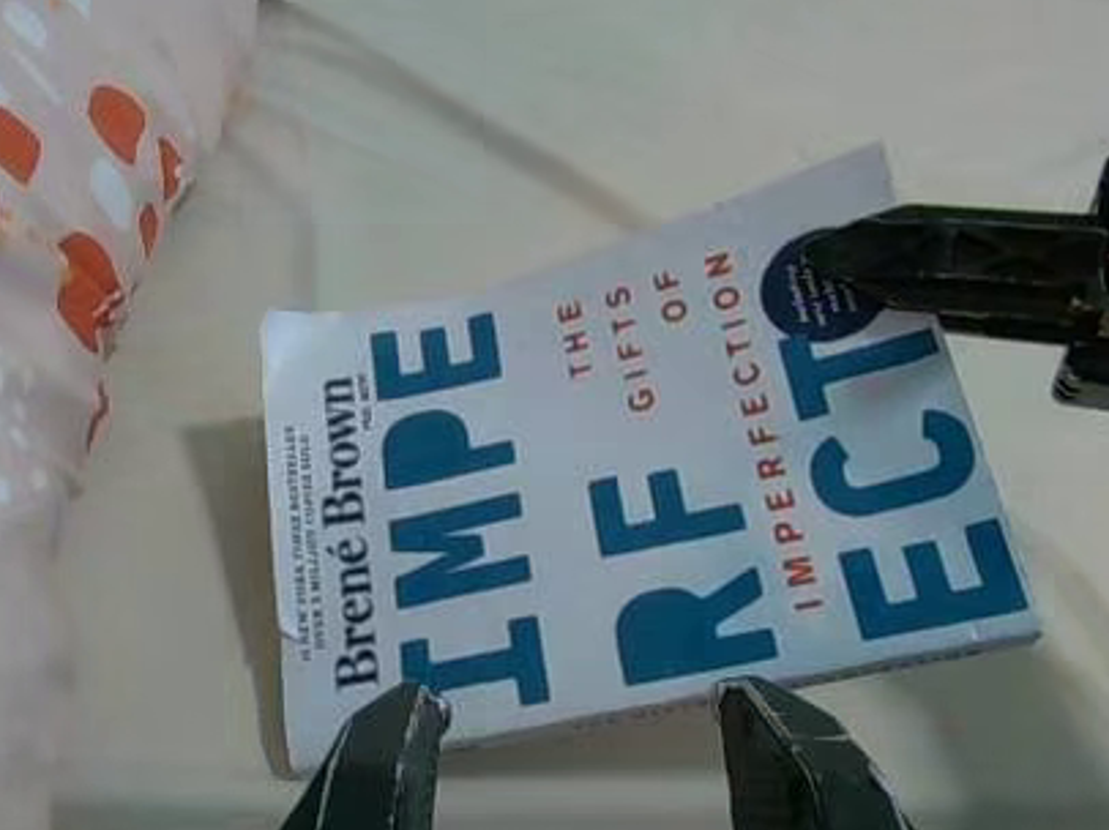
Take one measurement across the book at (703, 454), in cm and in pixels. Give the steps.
Real size ≈ 19.5 cm
Edge pixels: (273, 563), (959, 391)
Size in pixels = √((959 − 273)² + (563 − 391)²) = 707 px
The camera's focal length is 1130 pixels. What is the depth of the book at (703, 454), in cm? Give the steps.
Depth = focal length × real size / size in pixels = 1130 × 19.5 / 707 = 31.2 cm
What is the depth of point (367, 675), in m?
0.31
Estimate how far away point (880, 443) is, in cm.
30.0
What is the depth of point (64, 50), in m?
0.39
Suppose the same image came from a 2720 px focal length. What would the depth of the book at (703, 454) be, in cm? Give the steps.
Depth = focal length × real size / size in pixels = 2720 × 19.5 / 707 = 75.0 cm
